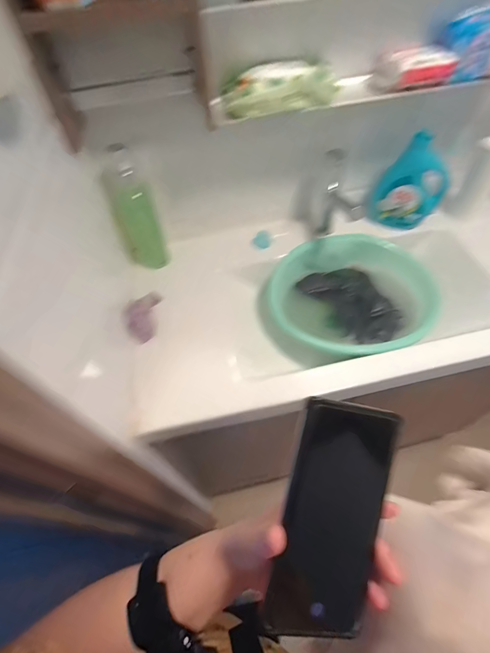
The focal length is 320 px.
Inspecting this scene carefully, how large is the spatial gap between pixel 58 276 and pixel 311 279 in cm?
61.1

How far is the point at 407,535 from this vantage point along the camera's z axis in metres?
0.245

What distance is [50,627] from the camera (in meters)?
0.275

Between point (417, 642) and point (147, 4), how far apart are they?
796 millimetres

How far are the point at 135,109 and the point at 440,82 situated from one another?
58.0 cm

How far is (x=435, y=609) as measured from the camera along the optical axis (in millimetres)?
214

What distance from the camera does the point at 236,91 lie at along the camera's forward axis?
21.76 inches

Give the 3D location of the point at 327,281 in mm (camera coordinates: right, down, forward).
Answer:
(218, -121, 846)

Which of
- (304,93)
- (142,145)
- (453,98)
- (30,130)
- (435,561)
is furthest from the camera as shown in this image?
(453,98)

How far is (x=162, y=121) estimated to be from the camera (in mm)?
623

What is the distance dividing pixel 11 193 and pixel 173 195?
0.418 metres

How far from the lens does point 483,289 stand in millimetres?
729

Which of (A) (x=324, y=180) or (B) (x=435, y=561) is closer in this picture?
(B) (x=435, y=561)

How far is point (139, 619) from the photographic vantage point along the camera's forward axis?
27.0cm

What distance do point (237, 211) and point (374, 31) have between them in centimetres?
46.5

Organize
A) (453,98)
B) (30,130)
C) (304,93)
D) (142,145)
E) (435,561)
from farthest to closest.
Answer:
(453,98) > (142,145) > (304,93) > (30,130) > (435,561)

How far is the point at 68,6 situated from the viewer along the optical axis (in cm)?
44.0

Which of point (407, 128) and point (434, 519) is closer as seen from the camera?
point (434, 519)

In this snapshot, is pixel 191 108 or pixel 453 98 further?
pixel 453 98

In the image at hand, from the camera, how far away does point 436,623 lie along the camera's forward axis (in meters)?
0.211

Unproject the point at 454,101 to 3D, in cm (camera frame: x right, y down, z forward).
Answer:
(47.4, -51.0, 72.1)

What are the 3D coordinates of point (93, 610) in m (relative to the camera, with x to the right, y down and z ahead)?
(-0.135, 0.254, 0.283)

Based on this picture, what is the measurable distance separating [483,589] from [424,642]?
0.054m
